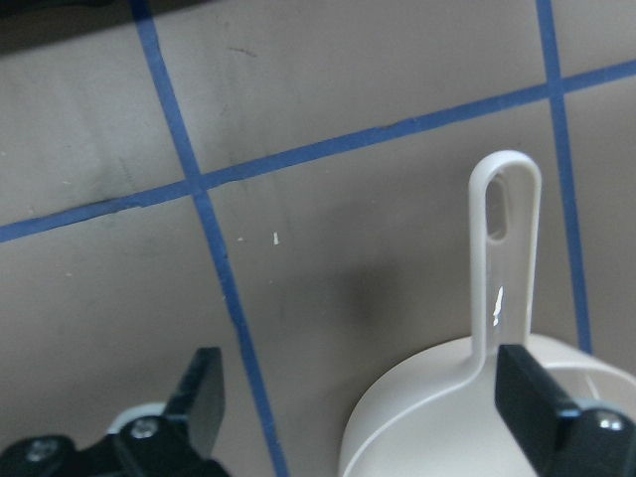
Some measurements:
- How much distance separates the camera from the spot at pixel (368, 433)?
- 27.9 centimetres
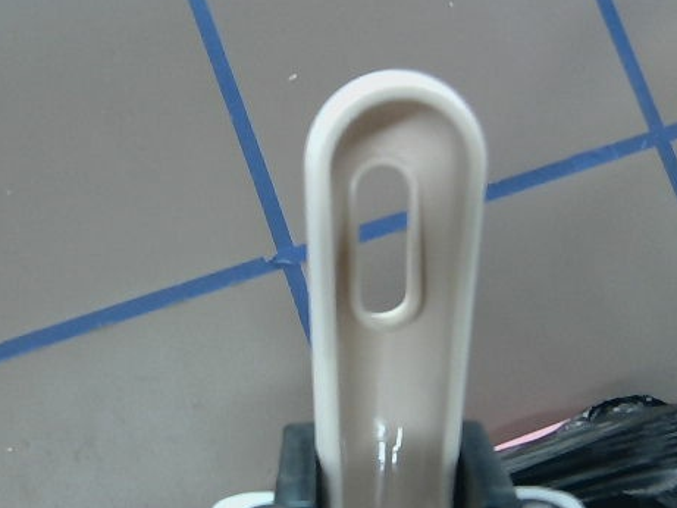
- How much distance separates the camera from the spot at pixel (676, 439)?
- 27.7 centimetres
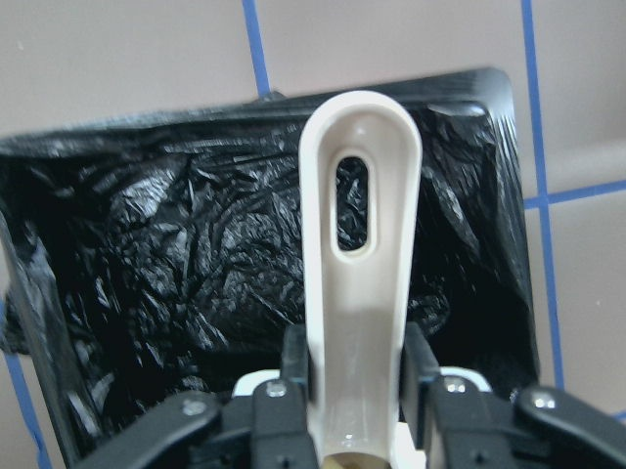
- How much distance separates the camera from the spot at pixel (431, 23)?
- 37.9 centimetres
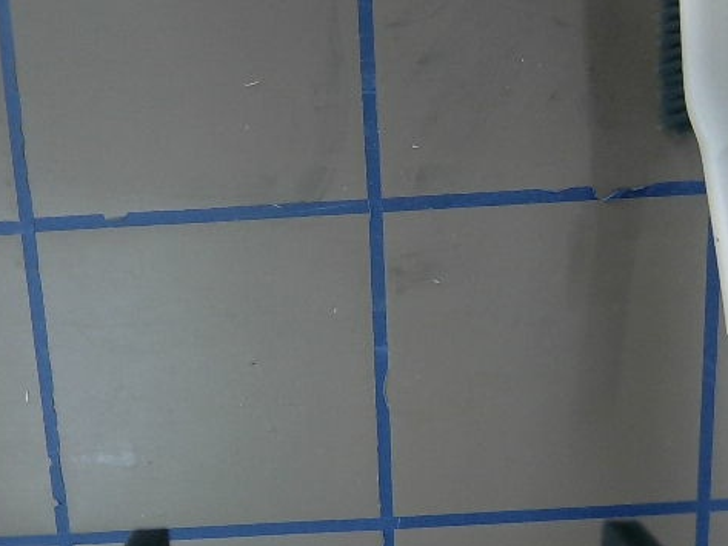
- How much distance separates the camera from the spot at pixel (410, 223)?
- 50.1 centimetres
